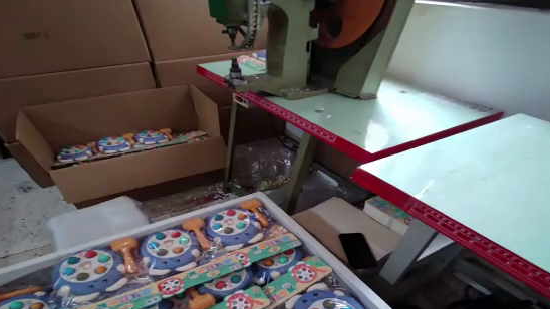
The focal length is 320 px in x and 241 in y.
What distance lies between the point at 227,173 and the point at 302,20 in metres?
0.86

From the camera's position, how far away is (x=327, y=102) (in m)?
1.01

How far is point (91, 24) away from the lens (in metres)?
1.40

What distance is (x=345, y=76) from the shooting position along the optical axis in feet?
3.37

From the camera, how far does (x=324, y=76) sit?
3.764ft

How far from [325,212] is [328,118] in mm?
462

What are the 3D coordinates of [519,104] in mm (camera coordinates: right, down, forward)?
(654, -168, 910)

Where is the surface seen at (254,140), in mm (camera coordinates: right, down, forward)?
(-101, -78, 1555)

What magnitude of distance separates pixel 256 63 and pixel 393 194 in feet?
3.41

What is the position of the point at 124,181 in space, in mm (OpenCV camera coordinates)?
(-595, 144, 1221)

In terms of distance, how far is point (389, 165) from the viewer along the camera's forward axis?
1.888 ft

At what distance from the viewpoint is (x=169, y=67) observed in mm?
1611

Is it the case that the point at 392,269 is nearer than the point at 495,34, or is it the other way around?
the point at 392,269

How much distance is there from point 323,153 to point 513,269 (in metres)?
1.34

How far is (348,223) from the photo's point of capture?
42.15 inches

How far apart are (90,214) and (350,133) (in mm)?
905

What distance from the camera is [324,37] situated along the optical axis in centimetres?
109.2

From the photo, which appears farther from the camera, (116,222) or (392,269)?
(116,222)

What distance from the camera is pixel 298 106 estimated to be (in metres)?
0.97

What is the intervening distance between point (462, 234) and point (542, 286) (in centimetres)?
11.3
